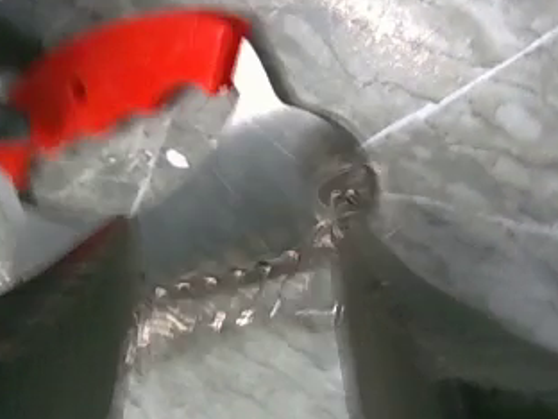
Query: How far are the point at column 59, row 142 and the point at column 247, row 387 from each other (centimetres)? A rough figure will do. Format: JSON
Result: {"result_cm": 10}
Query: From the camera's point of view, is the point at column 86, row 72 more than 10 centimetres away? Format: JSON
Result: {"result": true}
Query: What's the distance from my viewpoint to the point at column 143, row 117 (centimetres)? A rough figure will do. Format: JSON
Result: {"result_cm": 21}
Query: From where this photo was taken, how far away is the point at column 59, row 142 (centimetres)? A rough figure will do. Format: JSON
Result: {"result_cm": 22}
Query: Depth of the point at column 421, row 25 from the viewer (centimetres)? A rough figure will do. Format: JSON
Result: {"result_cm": 16}
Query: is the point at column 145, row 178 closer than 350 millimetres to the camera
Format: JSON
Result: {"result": true}
